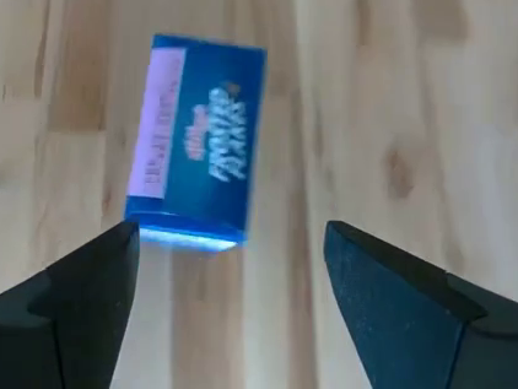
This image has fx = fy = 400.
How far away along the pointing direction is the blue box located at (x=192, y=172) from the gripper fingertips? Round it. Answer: ~3 centimeters
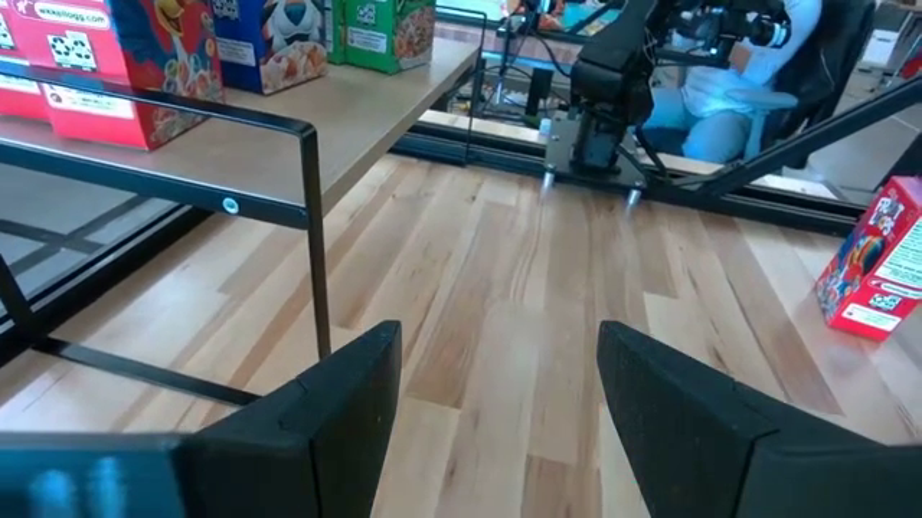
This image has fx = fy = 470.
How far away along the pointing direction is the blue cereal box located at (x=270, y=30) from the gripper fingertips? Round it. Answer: ~21 centimeters
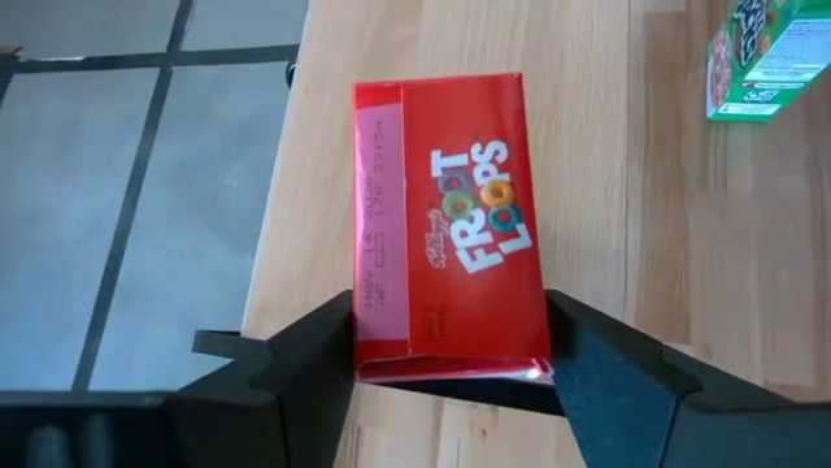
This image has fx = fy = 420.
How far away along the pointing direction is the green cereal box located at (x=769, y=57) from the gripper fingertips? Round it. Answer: ~19 centimeters
